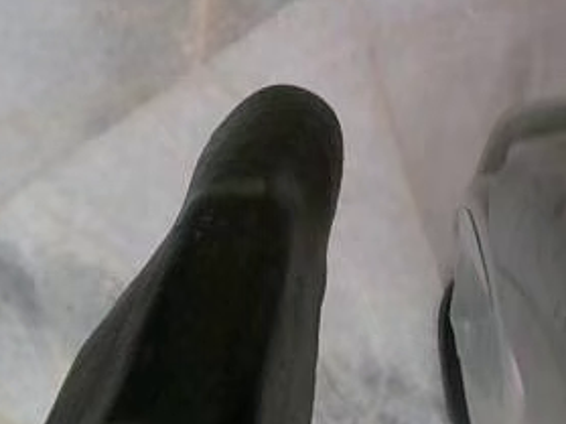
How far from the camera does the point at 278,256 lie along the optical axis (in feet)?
0.230

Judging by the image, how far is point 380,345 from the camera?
1.897 feet

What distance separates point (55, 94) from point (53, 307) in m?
0.149

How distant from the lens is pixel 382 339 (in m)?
0.578

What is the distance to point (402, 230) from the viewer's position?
0.575 m

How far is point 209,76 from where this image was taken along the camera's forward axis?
59.8 centimetres

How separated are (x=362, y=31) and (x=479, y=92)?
9.4cm

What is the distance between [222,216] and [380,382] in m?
0.524

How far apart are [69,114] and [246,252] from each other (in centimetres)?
57.2

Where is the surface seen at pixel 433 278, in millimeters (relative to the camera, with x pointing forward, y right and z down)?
(571, 104, 47)

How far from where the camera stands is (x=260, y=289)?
0.219 ft

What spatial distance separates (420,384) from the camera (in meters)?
0.574

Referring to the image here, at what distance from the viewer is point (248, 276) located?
67mm

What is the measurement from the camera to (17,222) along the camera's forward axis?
2.046 feet

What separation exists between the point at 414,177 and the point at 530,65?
0.114 meters

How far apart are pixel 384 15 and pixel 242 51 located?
0.105m

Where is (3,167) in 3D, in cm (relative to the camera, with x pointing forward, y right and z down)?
(62.5, -19.5, -3.3)

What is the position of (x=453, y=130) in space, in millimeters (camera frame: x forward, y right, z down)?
(568, 119, -56)
